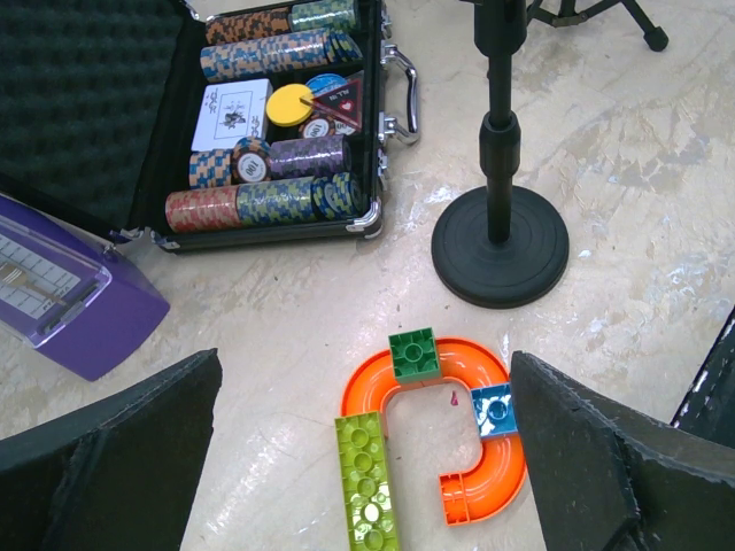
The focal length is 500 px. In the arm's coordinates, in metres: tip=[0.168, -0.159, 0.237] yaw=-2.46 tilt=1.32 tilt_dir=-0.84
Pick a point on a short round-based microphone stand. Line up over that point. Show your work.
Short round-based microphone stand: pixel (500, 240)
Where the gripper would land: (441, 457)
Gap right in the picture ~ 0.056 m
Gap up in the picture ~ 0.158 m
Picture right, in the arm's axes = (cos(yaw), sin(yaw)) = (cos(-2.46), sin(-2.46)) = (-0.777, -0.630)
Picture up, in the arm's axes = (-sin(yaw), cos(yaw)) = (0.630, -0.777)
Move = gap right * picture right + gap up * picture up = 0.056 * (-0.777, -0.630) + 0.158 * (0.630, -0.777) = (0.056, -0.158) m
Target = tip + move = (0.168, -0.159) + (0.056, -0.158) = (0.224, -0.317) m
Distance to move = sqrt(0.056**2 + (-0.158)**2) = 0.168 m
Already lined up (within 0.02 m)? 0.168 >= 0.02, so no
